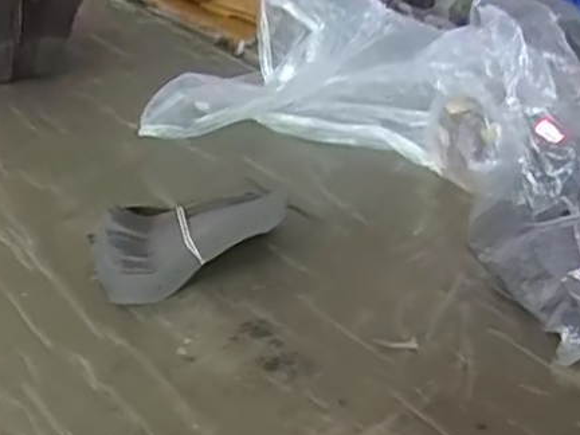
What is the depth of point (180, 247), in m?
0.660
